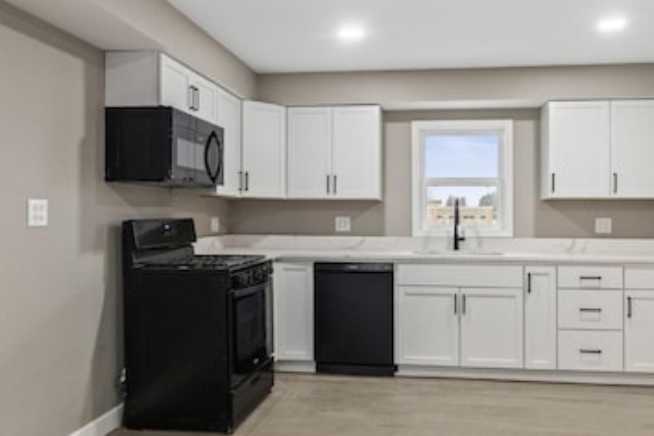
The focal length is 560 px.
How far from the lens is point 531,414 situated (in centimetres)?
332

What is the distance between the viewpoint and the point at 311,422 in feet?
10.8

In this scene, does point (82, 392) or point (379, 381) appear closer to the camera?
point (82, 392)

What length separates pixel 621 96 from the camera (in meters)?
4.20

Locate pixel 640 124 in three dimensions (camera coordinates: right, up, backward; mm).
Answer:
(2415, 714, -4179)

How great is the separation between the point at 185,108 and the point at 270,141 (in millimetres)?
1165

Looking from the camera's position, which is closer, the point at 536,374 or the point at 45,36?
the point at 45,36

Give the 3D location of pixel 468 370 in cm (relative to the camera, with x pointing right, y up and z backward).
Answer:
(108, -115, -413)

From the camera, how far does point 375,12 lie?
3.34m

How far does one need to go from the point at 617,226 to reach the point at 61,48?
4070mm

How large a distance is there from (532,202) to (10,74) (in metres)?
3.72

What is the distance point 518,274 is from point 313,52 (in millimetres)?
2208

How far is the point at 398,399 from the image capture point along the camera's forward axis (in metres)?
3.67

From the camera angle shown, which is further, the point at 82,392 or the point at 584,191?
the point at 584,191

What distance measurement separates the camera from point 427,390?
386 centimetres

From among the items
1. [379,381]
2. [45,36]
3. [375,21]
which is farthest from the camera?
[379,381]

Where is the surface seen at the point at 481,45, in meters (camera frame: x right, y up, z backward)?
(1.07, 1.18, -3.87)

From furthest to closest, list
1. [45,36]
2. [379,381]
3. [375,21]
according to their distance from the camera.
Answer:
[379,381] > [375,21] > [45,36]

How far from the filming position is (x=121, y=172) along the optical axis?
318 centimetres

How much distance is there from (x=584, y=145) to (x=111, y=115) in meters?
3.34

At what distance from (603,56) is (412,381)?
2.77 metres

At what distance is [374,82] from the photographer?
4.62m

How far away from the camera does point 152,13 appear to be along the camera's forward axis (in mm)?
3139
